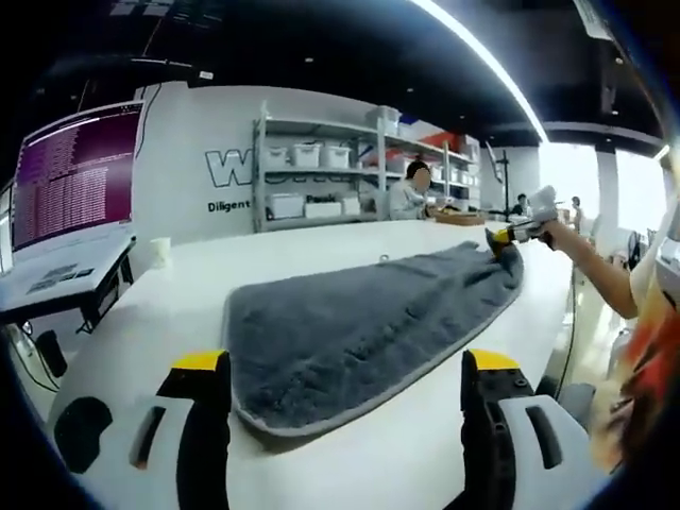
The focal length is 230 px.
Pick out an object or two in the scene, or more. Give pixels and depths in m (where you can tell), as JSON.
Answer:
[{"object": "white table", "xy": [149, 307]}, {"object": "grey towel", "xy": [351, 329], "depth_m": 0.246}]

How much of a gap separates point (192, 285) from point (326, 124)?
245.4 cm

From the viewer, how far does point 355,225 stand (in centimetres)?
128.8

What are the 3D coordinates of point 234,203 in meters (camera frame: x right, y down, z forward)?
(-1.332, -0.613, 2.455)

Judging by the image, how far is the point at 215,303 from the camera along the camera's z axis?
0.33 meters

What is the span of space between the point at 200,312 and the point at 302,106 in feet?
10.45

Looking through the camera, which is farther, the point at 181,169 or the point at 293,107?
the point at 293,107

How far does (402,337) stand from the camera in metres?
0.23

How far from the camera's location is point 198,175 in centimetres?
213.0

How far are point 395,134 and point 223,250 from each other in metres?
2.91

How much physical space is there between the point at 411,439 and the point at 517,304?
0.30 metres

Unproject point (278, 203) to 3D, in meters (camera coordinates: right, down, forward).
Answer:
(-0.717, -0.556, 2.364)

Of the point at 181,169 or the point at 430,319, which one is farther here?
the point at 181,169

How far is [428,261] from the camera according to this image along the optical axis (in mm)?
510

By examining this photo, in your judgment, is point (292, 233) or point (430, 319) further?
point (292, 233)

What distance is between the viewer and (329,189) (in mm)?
3086

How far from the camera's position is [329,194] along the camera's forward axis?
3102 millimetres

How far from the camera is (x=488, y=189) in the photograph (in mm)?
4946
